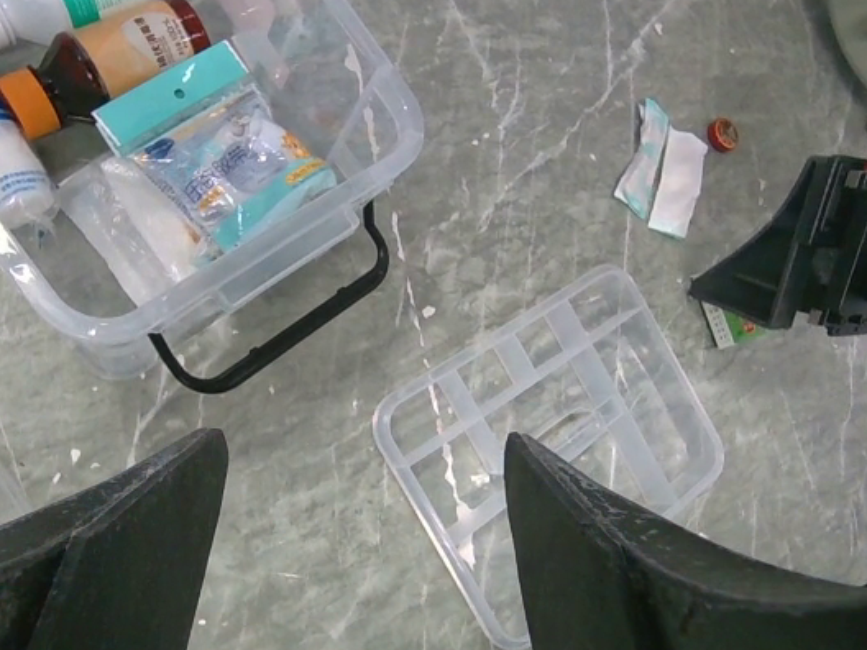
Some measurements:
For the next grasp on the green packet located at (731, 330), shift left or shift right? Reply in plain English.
The green packet located at (731, 330) is positioned to the gripper's right.

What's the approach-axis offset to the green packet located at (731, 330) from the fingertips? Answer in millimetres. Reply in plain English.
Counting only the direction the gripper points, the green packet located at (731, 330) is ahead of the jaw tips by 244 mm.

